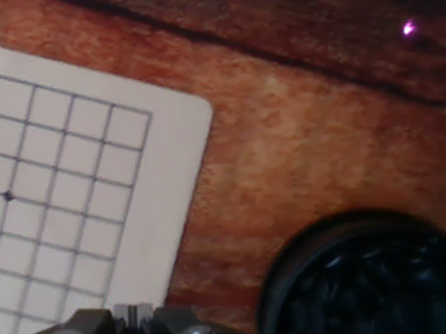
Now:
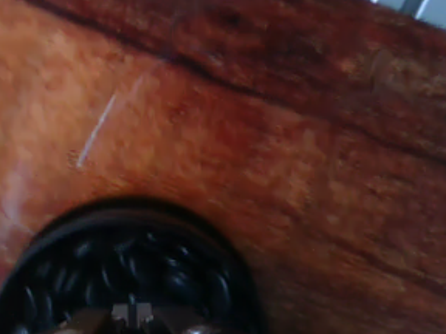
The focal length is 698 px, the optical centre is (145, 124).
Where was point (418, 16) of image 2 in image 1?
out of view
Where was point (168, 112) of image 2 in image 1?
[373, 131]
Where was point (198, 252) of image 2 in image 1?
[441, 246]
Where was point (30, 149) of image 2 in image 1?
[256, 180]
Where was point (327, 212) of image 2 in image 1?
out of view
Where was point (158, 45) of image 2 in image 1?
[360, 75]
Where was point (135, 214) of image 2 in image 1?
[379, 221]
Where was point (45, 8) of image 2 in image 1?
[258, 57]
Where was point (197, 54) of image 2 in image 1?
[394, 79]
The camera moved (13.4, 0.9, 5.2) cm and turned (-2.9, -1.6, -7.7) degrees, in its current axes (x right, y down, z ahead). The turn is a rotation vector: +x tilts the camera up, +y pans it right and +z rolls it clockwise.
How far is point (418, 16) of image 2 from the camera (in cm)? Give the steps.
Same point in image 1: out of view, so can't triangulate
Estimated depth ≈ 34.7 cm
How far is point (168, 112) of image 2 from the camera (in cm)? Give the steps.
Same point in image 1: (373, 131)
Lens distortion: small
Without the rotation = (373, 131) rotated by (2.9, 1.6, 7.7) degrees = (394, 128)
Parallax in x = 394 - 168 = 226 px
Pixels from centre = 394 - 145 = 249 px
Depth = (focal length · move right - pixels from centre · move ahead) / parallax = (698 · 13.4 - 249 · 5.2) / 226 = (9353.2 - 1294.8) / 226 = 8058.4 / 226 = 35.7 cm
